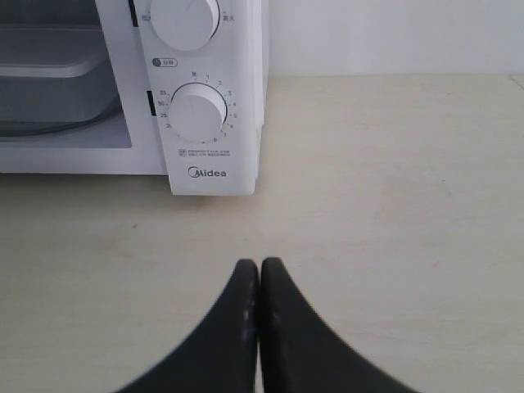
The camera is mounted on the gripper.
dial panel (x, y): <200, 114>
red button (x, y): Not in this picture.
